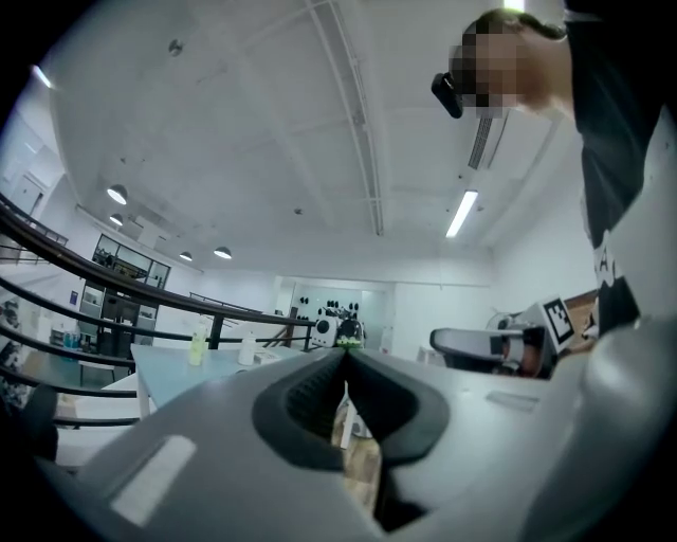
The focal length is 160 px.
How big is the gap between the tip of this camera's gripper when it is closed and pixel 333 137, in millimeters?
2892

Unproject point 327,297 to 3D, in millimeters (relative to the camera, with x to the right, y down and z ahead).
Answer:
(-639, 1045, 6065)

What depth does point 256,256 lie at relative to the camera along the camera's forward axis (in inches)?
195.00

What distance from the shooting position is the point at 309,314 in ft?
19.543

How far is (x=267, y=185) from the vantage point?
3.103 metres

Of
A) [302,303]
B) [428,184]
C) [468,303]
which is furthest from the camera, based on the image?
[302,303]

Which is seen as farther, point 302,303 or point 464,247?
point 302,303

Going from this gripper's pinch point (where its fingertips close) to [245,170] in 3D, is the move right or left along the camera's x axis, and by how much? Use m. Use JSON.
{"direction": "left", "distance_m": 2.051}

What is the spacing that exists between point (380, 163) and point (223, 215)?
458.0 cm

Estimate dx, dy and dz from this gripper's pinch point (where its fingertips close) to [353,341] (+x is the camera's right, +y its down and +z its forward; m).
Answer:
(0.120, 0.869, 1.874)

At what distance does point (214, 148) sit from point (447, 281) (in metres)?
5.852

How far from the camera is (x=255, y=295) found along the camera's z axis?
4716mm

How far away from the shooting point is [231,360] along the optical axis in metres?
0.689

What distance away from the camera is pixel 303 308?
607.3 cm

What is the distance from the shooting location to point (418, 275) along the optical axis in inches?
146.99

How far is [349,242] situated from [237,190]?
3191 millimetres

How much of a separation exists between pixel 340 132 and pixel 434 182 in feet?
6.016

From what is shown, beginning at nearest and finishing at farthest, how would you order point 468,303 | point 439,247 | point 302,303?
point 468,303 < point 439,247 < point 302,303

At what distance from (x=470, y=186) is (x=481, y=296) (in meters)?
2.662

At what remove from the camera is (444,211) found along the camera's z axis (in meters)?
3.041

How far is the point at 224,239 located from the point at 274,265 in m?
2.718

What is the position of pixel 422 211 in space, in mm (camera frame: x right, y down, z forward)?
(1749, -1334, 3230)

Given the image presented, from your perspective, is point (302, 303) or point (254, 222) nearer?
point (254, 222)

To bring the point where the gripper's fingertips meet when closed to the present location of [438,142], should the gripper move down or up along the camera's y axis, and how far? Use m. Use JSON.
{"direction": "up", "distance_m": 1.945}

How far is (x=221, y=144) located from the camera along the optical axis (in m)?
2.056

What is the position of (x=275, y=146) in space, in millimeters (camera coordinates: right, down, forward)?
(-1182, -2151, 2223)

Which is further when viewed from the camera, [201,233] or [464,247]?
[201,233]
